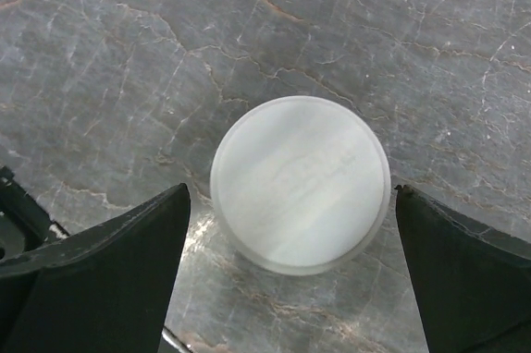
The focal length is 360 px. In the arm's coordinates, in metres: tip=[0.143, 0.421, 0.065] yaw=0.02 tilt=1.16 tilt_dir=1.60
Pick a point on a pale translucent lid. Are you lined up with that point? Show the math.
Pale translucent lid: pixel (301, 178)
Going straight down, the gripper lands at: (291, 197)
Error right in the picture ≈ 0.004 m
Error up in the picture ≈ 0.004 m
Picture right, in the arm's axes = (cos(yaw), sin(yaw)) = (cos(0.02), sin(0.02)) = (1.000, 0.020)
Picture up, in the arm's axes = (-sin(yaw), cos(yaw)) = (-0.020, 1.000)
Move = error right × picture right + error up × picture up = 0.004 × (1.000, 0.020) + 0.004 × (-0.020, 1.000) = (0.004, 0.004) m
Target = tip + move = (0.143, 0.421) + (0.004, 0.004) = (0.147, 0.425) m
Length of the move = √(0.004² + 0.004²) = 0.006 m
Lined up (within 0.02 m)? 0.006 < 0.02, so yes
